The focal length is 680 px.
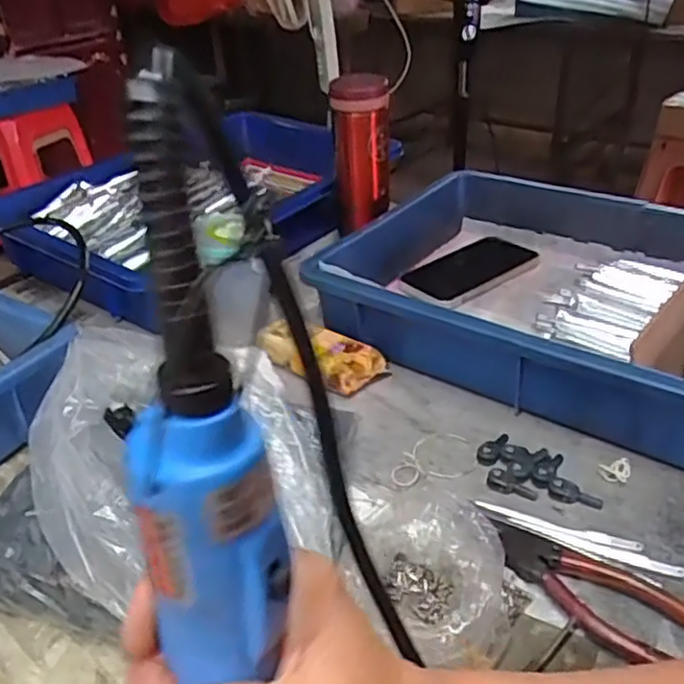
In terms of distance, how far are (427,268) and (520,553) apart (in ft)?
1.17

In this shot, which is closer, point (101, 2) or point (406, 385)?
point (406, 385)

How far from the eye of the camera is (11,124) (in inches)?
70.39

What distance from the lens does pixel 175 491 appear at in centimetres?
15.3

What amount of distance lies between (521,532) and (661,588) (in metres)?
0.08

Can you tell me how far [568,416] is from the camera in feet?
1.64

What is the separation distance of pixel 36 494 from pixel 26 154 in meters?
1.69

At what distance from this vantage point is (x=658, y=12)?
1468 millimetres

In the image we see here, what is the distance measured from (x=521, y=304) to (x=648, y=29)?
124.7cm

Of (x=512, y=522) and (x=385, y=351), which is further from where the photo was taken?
(x=385, y=351)

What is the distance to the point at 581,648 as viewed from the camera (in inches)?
14.22

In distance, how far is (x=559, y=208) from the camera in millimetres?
690

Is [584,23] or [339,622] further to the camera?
[584,23]

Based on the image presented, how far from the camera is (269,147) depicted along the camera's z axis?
0.95 m

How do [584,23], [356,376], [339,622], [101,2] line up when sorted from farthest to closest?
[101,2] → [584,23] → [356,376] → [339,622]

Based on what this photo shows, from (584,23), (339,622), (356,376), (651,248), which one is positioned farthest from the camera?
(584,23)

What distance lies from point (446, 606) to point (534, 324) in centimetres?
29.3

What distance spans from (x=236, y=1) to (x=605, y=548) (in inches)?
79.22

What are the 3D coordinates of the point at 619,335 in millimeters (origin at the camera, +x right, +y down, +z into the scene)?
(228, -5, 561)

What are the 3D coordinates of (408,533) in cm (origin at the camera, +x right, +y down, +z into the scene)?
(3.9, 11.3, 40.1)

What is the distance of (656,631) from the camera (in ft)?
1.22

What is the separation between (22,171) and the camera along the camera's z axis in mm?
1834

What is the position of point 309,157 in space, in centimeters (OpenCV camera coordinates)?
(-4.5, -25.8, 94.9)
